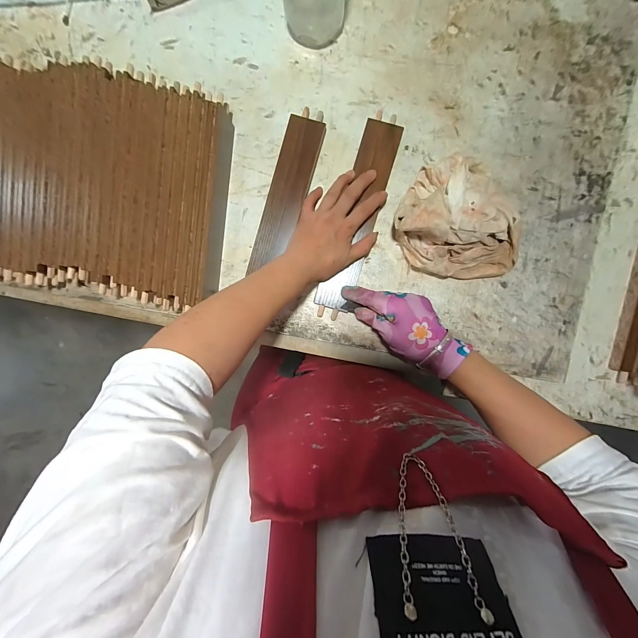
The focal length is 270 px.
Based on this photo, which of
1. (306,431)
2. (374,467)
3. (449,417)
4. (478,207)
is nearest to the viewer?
(374,467)

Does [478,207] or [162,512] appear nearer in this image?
[162,512]

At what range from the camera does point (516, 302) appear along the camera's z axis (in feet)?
1.263

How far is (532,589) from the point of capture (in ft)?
0.465

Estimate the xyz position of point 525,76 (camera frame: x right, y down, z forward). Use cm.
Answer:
(27.7, -32.5, 36.5)

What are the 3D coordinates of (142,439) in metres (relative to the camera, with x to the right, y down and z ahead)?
(-0.109, 0.074, 0.168)

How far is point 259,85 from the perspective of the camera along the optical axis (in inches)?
15.06

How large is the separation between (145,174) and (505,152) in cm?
47.9

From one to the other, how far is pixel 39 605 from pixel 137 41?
0.598 metres

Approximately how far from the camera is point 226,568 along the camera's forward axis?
5.08 inches

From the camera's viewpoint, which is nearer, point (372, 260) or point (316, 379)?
point (316, 379)

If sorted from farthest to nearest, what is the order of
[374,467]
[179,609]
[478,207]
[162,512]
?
[478,207] > [374,467] > [162,512] > [179,609]

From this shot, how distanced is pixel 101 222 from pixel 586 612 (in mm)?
543

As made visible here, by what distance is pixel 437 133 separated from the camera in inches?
14.79

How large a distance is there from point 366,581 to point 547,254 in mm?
441

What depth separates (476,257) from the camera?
35.4 cm

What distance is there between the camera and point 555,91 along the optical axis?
0.366 meters

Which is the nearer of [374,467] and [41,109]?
[374,467]

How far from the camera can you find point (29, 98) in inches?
13.76

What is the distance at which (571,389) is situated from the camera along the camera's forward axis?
40.0 cm

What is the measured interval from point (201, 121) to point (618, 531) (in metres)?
0.574

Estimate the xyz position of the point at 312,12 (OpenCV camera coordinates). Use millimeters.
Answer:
(-8, -393, 349)

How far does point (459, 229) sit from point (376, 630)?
1.166 ft
